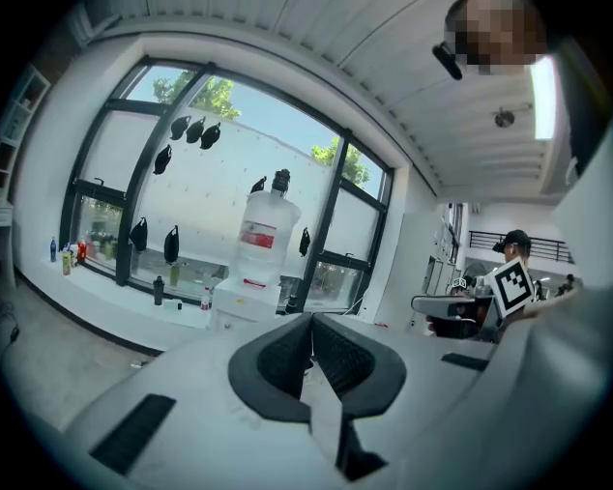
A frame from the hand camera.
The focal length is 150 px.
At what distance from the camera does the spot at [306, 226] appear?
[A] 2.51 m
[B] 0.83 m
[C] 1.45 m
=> [C]
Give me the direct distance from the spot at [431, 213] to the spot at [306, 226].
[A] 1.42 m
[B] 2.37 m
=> [A]
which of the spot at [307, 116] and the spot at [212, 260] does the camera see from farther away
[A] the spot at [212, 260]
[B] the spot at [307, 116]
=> [B]
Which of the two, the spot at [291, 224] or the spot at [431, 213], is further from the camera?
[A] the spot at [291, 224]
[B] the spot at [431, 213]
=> [B]
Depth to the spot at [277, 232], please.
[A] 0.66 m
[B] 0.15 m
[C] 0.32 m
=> [A]
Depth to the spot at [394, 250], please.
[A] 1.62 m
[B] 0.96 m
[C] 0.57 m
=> [A]
